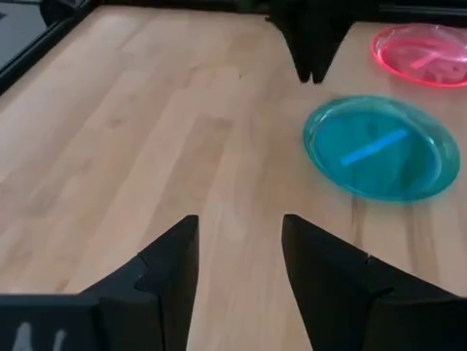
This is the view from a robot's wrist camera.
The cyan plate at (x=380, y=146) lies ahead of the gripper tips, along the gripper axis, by 24.5 cm.
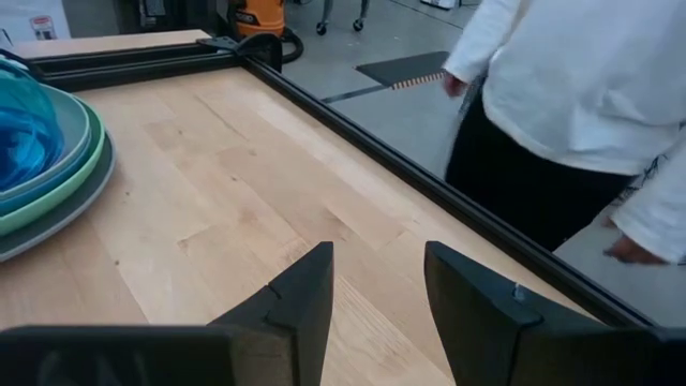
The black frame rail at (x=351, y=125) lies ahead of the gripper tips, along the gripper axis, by 37.9 cm.
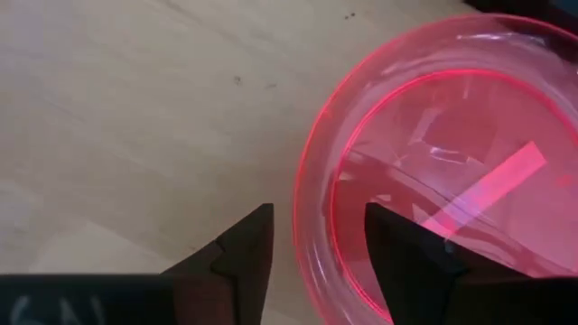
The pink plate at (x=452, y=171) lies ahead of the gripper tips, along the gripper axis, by 1.4 cm.
